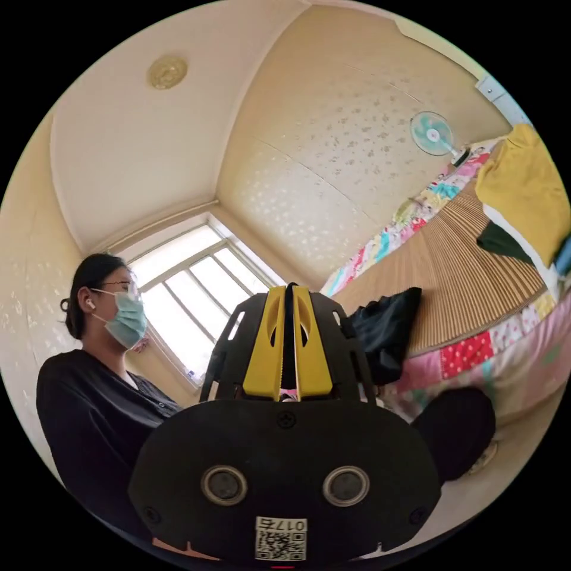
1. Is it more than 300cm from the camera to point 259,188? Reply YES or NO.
NO.
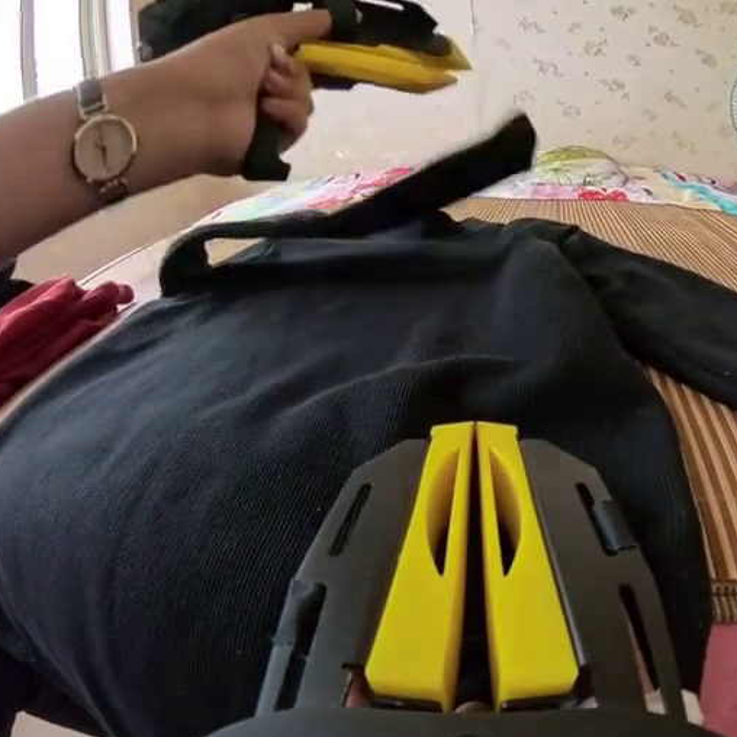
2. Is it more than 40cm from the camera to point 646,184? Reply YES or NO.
YES.
